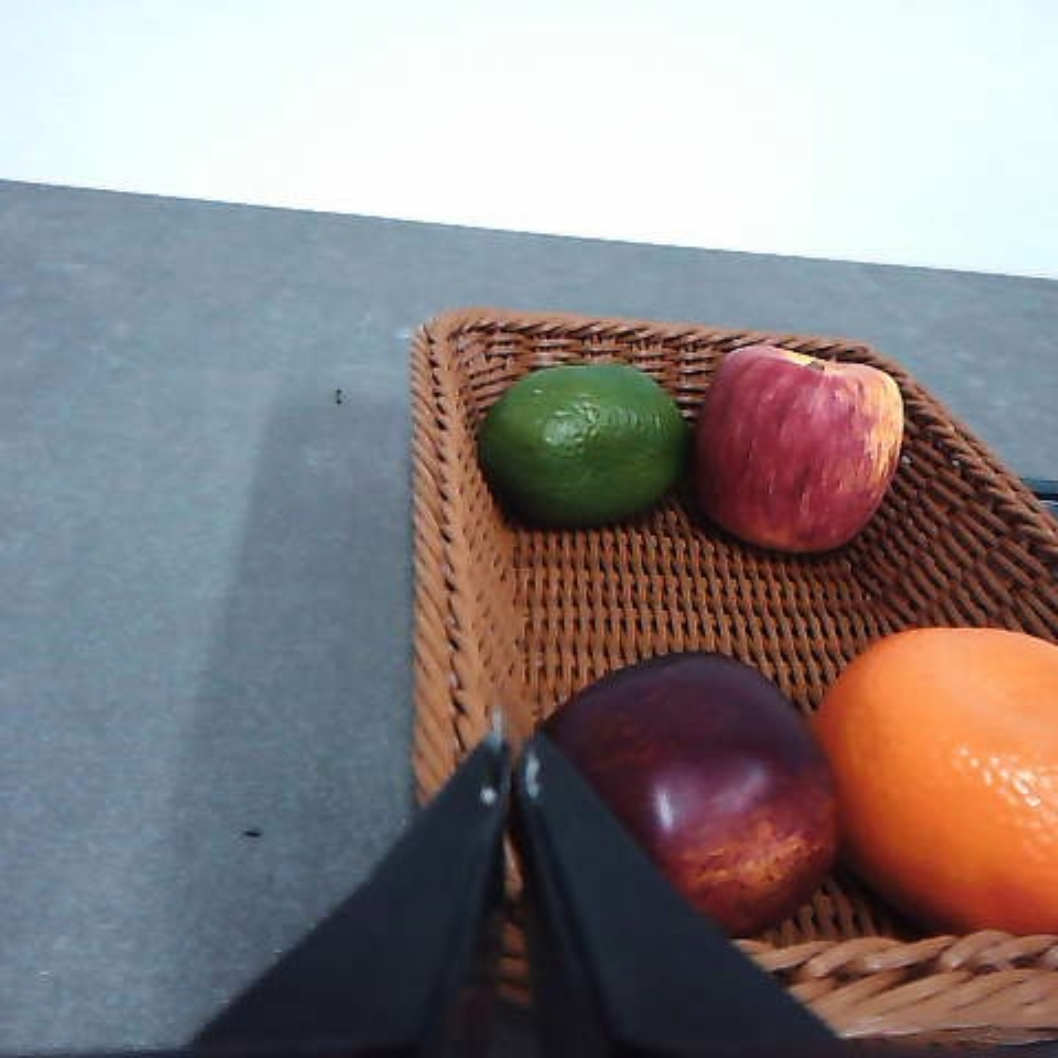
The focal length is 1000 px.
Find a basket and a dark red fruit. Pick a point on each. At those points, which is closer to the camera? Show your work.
Basket: pixel (450, 552), depth: about 25.5 cm
Dark red fruit: pixel (715, 785), depth: about 19.5 cm
Comparison: 19.5 < 25.5
Closer: dark red fruit
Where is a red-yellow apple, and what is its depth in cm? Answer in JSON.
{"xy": [799, 446], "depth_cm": 33.4}
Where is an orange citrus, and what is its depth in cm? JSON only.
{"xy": [995, 776], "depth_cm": 20.9}
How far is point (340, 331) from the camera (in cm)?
53.2
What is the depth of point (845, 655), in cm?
32.9
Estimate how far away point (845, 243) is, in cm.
74.7
